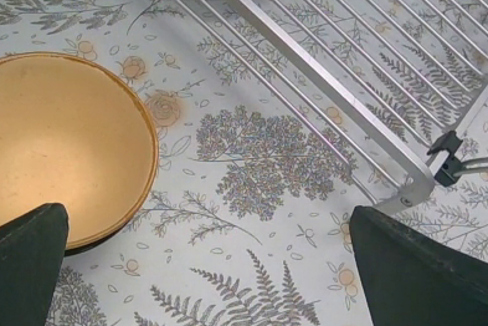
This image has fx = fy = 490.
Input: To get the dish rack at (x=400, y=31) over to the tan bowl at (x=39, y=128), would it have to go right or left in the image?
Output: left
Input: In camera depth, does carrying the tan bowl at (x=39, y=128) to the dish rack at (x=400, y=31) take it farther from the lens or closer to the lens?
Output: farther
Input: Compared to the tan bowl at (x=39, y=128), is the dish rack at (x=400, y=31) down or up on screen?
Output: up
